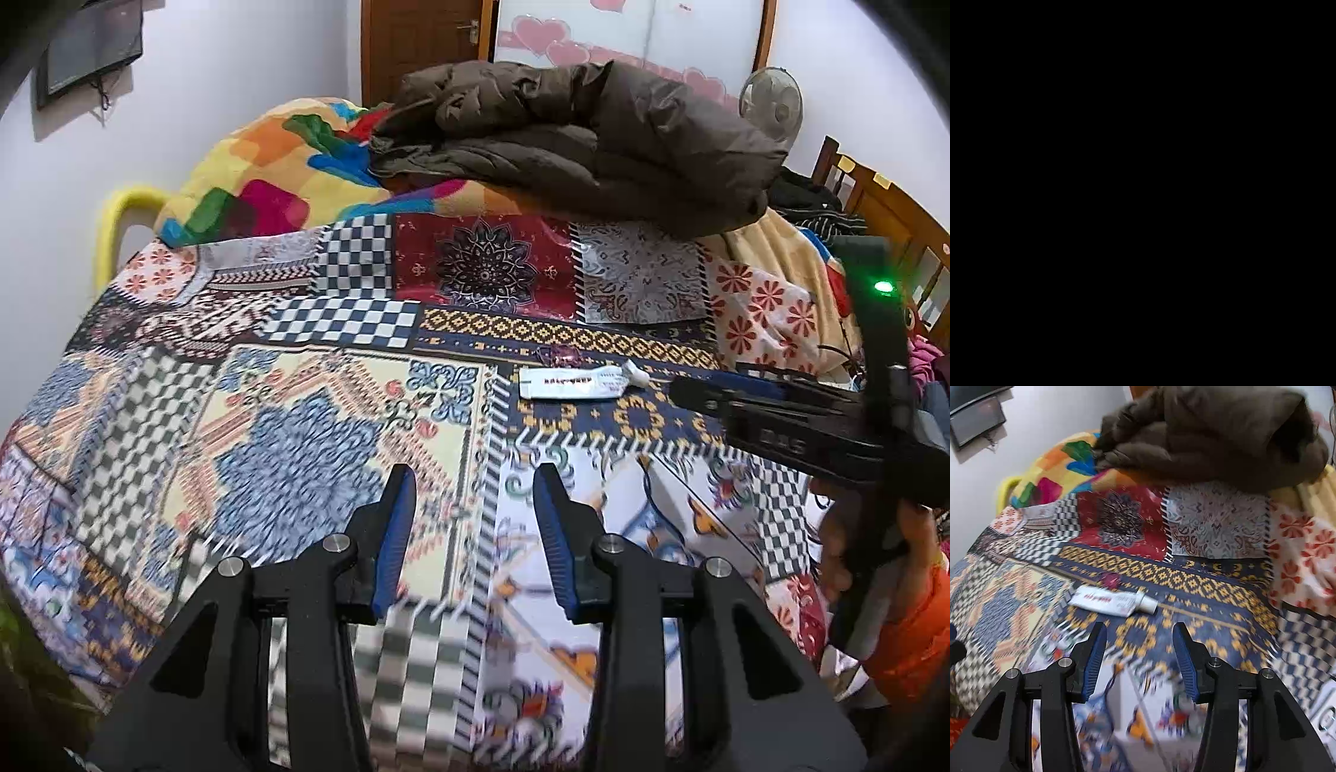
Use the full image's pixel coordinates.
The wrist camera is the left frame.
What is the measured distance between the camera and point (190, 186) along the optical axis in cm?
43.6

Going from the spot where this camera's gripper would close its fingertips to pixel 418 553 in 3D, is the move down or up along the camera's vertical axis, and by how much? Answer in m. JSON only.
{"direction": "down", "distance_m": 0.062}

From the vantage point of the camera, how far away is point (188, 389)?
251 mm

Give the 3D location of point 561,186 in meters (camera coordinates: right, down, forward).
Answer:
(0.090, -0.201, 0.330)

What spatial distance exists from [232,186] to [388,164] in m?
0.261

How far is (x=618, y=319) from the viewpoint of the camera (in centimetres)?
37.0

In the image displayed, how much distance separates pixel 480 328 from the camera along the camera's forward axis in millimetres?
301

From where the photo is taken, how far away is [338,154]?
502mm

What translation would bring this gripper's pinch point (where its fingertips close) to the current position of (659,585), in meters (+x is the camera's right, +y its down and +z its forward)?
(0.038, 0.007, -0.070)

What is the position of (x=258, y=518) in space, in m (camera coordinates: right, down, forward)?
(-0.138, 0.087, 0.190)

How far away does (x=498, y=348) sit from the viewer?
28.9 cm

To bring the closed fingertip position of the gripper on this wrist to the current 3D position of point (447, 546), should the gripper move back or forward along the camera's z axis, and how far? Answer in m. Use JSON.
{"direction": "forward", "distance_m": 0.062}

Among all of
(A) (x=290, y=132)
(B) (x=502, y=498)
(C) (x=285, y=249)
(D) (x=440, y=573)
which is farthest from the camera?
(A) (x=290, y=132)

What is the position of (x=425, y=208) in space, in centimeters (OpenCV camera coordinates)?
(-5.5, -18.7, 35.8)

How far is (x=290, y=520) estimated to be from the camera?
19.2 centimetres

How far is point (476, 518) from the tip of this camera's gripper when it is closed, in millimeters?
86

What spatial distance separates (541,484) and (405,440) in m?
0.141

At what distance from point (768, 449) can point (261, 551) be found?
0.270 metres

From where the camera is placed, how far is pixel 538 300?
387 mm

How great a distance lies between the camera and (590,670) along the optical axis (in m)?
0.146

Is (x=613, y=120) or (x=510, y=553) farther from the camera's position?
(x=613, y=120)

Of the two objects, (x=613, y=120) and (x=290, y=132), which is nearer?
(x=613, y=120)

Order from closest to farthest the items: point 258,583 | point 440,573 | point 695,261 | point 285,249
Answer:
1. point 258,583
2. point 440,573
3. point 695,261
4. point 285,249

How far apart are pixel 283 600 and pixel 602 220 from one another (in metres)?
0.405

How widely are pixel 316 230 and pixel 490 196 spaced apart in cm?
22.4

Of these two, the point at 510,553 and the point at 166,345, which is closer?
the point at 510,553

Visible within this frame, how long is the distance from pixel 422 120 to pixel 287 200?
0.234 metres
